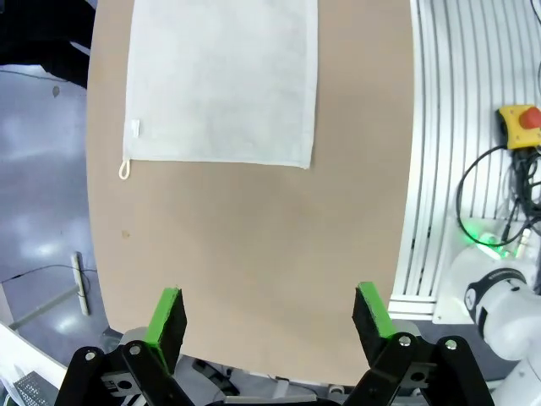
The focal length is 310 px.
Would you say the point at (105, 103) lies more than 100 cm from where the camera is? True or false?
false
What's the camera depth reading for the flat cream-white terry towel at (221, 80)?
approx. 45.1 cm
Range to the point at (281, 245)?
approx. 48.7 cm
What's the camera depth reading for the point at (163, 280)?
approx. 56.2 cm
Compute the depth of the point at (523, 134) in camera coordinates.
approx. 40.8 cm
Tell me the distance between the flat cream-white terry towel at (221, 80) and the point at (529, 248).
approx. 65.1 cm
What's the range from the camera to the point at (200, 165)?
approx. 49.1 cm
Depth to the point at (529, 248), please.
approx. 44.7 cm
